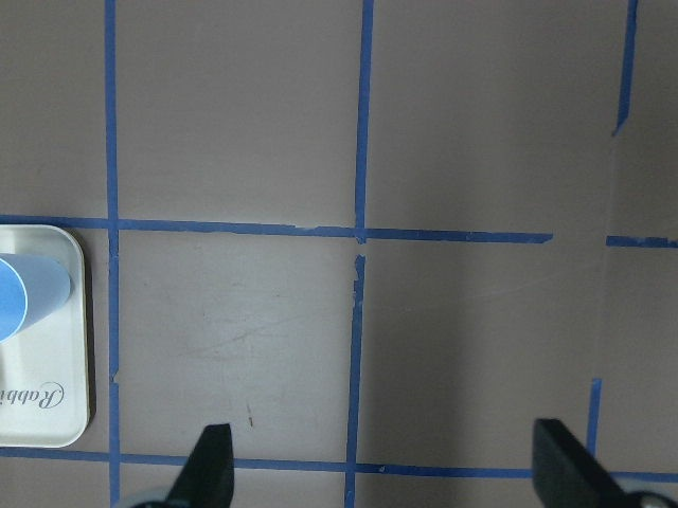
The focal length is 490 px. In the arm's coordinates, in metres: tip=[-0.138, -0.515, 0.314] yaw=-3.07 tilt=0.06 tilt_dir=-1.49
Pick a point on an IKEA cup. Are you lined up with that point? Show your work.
IKEA cup: at (34, 280)
Spot straight below the gripper: (357, 295)
Gap right in the image ≈ -0.275 m
Gap up in the image ≈ 0.029 m
Image right, in the arm's axes = (cos(yaw), sin(yaw)) = (cos(-3.07), sin(-3.07)) = (-0.997, -0.072)
Image up, in the arm's axes = (-sin(yaw), cos(yaw)) = (0.072, -0.997)
Move = gap right × image right + gap up × image up = -0.275 × (-0.997, -0.072) + 0.029 × (0.072, -0.997) = (0.276, -0.009) m
Goal = tip + move = (-0.138, -0.515) + (0.276, -0.009) = (0.138, -0.524) m
Length of the move = √(0.276² + (-0.009)²) = 0.276 m
Lined up (within 0.02 m)? 0.276 ≥ 0.02, so no
